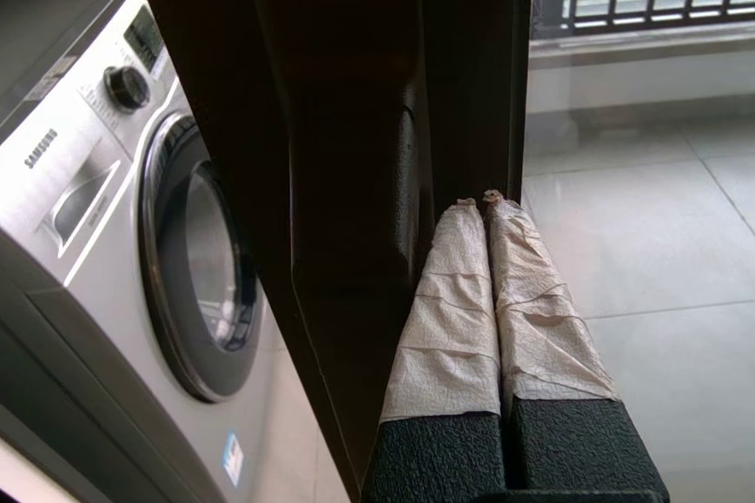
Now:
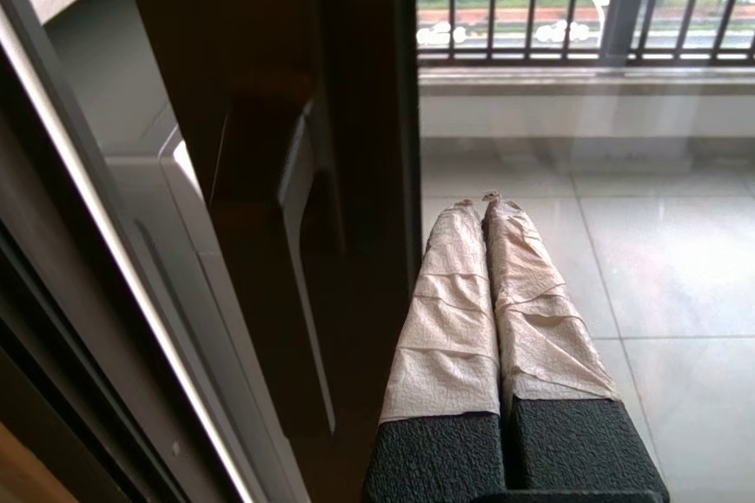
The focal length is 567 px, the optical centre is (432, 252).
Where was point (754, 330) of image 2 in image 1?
[702, 299]
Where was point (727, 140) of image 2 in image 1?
[671, 103]
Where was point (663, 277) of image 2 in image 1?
[609, 251]
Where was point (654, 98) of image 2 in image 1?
[593, 65]
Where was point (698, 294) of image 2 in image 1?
[645, 266]
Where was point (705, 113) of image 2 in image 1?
[647, 76]
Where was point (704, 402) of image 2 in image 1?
[651, 379]
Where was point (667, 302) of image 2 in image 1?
[613, 277]
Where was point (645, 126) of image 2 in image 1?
[587, 95]
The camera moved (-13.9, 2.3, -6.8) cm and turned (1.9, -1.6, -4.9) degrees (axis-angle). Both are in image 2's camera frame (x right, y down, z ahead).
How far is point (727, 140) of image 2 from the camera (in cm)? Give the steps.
In image 1: (671, 103)
Lens distortion: small
Without the rotation = (671, 103) rotated by (-1.9, 1.6, 4.9) degrees = (699, 143)
Disparity in x = 699 − 727 = -28 px
Pixels from centre = 699 − 432 = 267 px
Depth = (focal length × move right − pixels from centre × move ahead) ÷ disparity = (567 × (-13.9) − 267 × (-6.8)) ÷ (-28) = (-7881.3 − (-1815.6)) ÷ (-28) = -6065.7 ÷ (-28) = 216.6 cm
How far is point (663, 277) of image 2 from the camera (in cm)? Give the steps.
In image 1: (609, 251)
Lens distortion: small
Without the rotation = (609, 251) rotated by (-1.9, 1.6, 4.9) degrees = (625, 286)
Disparity in x = 625 − 663 = -38 px
Pixels from centre = 625 − 432 = 193 px
Depth = (focal length × move right − pixels from centre × move ahead) ÷ disparity = (567 × (-13.9) − 193 × (-6.8)) ÷ (-38) = (-7881.3 − (-1312.4)) ÷ (-38) = -6568.9 ÷ (-38) = 172.9 cm
